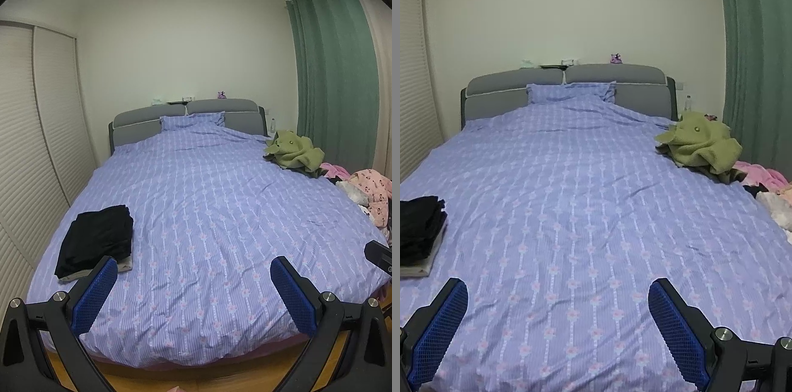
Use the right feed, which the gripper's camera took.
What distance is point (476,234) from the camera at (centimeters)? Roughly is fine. Somewhere near 73 cm.
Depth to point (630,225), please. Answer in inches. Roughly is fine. Depth: 31 in.
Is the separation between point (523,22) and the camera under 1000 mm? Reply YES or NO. NO
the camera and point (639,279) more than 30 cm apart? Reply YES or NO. YES
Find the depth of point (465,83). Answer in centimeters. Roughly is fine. Approximately 210 cm.
